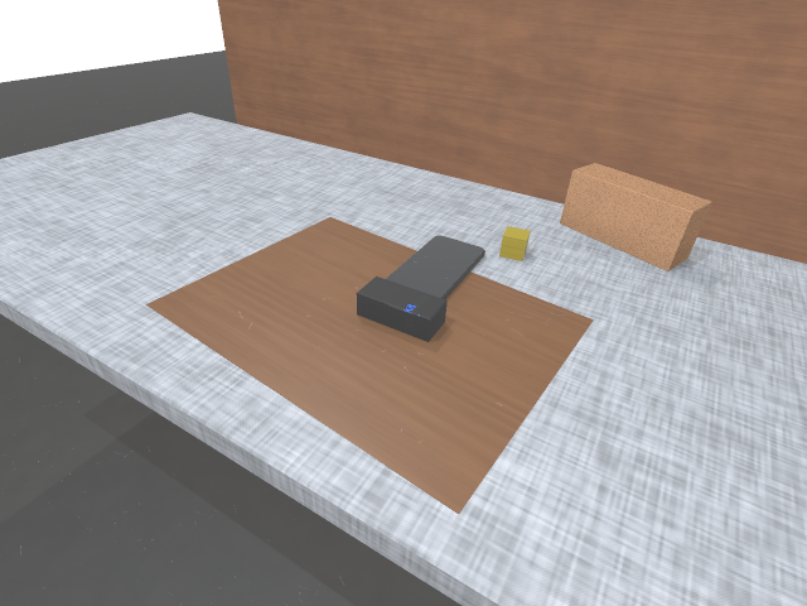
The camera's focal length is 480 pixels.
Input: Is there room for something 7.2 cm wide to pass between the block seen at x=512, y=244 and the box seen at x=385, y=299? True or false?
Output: True.
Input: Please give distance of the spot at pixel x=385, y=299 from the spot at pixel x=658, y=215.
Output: 34.1 cm.
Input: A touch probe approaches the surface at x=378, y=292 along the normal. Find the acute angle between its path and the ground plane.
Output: 89 deg.
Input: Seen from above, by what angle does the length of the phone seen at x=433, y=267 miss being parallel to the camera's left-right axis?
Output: 60 deg.
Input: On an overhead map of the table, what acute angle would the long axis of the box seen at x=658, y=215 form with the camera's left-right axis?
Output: 51 deg.
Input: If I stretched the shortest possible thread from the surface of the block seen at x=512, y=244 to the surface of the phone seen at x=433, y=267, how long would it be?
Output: 1.8 cm.
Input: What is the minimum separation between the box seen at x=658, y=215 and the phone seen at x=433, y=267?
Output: 14.9 cm.
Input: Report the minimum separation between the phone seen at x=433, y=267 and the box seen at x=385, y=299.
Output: 0.8 cm.
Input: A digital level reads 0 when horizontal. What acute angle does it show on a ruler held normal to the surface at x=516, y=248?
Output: 0 deg.
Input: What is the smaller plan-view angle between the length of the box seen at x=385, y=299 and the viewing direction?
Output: 62 deg.
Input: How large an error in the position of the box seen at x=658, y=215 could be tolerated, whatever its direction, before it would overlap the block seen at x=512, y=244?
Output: 9.9 cm.
